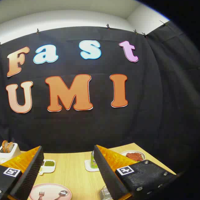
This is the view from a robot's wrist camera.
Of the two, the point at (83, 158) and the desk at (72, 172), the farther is the point at (83, 158).
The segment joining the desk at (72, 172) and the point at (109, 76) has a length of 32 in.
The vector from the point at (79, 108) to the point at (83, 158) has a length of 17 in.
